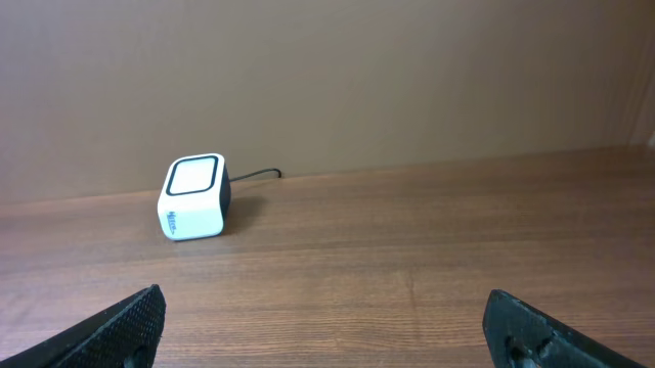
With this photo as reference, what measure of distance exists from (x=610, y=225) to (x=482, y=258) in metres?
0.180

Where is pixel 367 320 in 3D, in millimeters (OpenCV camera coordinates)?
(42, 133, 320)

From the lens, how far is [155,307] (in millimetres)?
90

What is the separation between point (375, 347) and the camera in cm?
29.3

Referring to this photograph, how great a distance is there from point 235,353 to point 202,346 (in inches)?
1.45

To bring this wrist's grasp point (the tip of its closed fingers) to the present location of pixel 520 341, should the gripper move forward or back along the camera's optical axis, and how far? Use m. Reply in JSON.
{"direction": "back", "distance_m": 0.017}

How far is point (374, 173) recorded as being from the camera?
62.3cm

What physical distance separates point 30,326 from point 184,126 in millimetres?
369

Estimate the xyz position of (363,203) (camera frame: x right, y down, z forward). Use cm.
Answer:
(6.2, 3.4, 52.7)

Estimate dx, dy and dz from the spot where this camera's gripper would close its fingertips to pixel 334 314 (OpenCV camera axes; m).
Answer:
(0.010, 0.097, 0.236)

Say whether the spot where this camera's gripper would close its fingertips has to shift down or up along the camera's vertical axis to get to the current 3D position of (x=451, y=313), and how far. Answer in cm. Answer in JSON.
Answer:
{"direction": "down", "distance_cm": 9.1}

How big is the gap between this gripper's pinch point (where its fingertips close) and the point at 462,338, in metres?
0.253

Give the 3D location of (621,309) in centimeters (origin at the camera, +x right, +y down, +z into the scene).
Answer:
(27.2, 11.6, 30.1)

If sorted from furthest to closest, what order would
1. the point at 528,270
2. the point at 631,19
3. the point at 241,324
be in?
the point at 631,19, the point at 528,270, the point at 241,324

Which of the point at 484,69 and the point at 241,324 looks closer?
the point at 241,324

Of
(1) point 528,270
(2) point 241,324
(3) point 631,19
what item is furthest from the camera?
(3) point 631,19

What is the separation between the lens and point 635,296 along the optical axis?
0.311m

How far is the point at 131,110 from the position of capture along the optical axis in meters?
0.601

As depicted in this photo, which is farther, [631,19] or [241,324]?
[631,19]

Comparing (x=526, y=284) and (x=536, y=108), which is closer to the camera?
(x=526, y=284)

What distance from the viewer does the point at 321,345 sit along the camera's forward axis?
0.986ft

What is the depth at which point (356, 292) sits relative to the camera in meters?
0.356

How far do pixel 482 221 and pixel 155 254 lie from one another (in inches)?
17.91

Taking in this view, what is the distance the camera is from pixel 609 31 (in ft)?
1.730

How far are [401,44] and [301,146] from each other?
0.811 feet

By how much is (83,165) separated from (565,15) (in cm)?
89.7

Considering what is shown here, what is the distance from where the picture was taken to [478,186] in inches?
21.05
